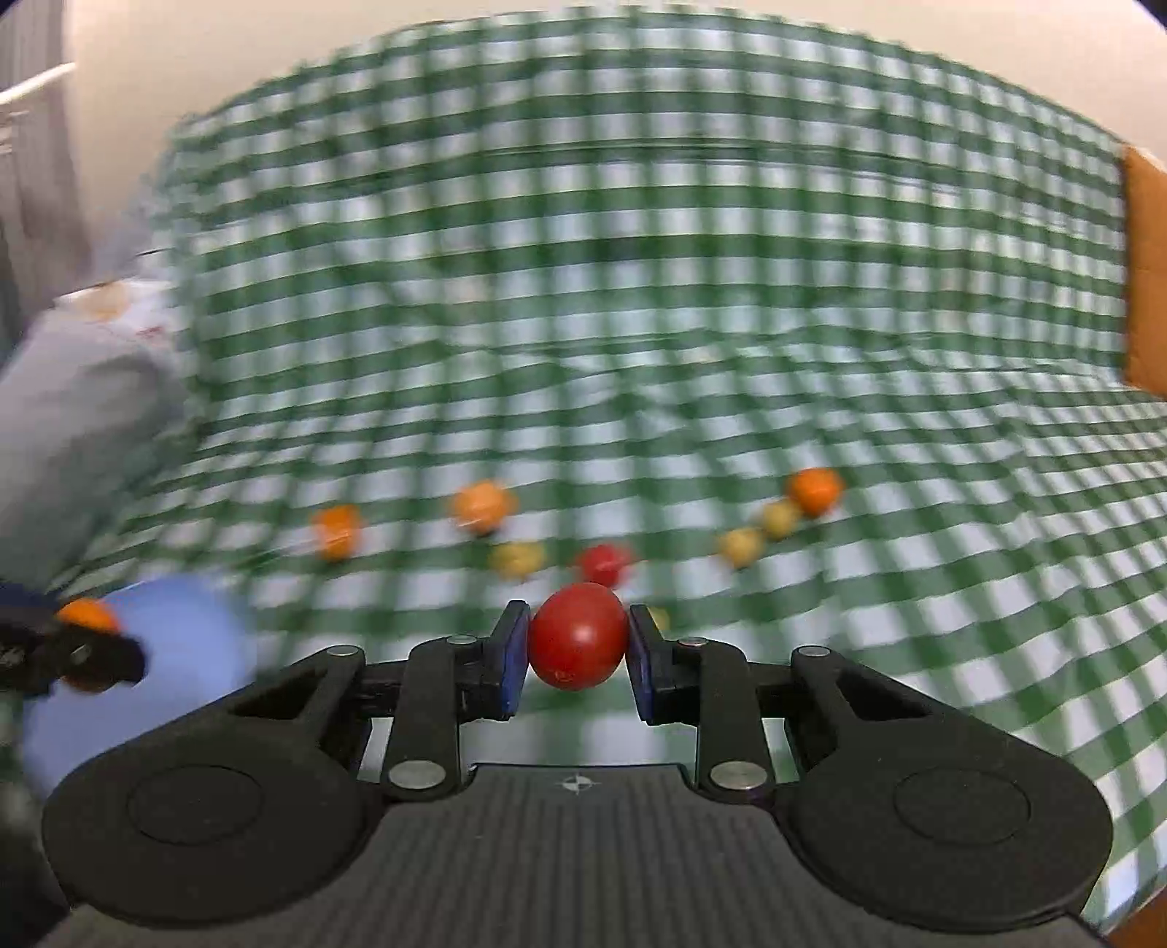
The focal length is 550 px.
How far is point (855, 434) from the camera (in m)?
0.45
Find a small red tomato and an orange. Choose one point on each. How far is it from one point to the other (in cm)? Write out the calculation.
Small red tomato: pixel (577, 636), depth ≈ 12.9 cm
Orange: pixel (816, 488), depth ≈ 37.4 cm
Difference in the image plane ≈ 17.6 cm
Depth difference = 37.4 - 12.9 = 24.5 cm
Straight-line distance = √(difference in the image plane² + depth difference²) = √(17.6² + 24.5²) = 30.2 cm
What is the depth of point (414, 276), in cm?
56.6
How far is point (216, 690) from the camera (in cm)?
26.5
